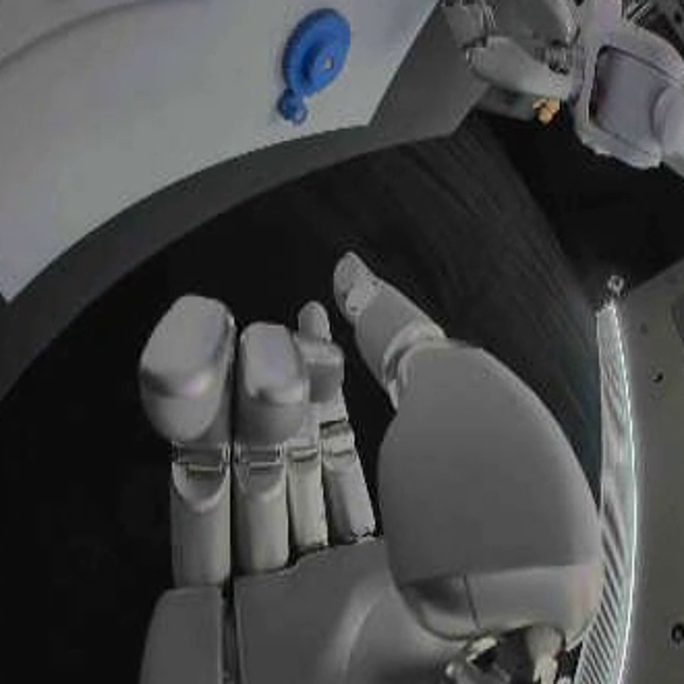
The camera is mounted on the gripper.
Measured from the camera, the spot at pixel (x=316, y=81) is 0.19 m away.
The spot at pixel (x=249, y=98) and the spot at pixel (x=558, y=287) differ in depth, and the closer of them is the spot at pixel (x=249, y=98).
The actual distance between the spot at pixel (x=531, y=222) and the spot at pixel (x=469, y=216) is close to 0.98 m.
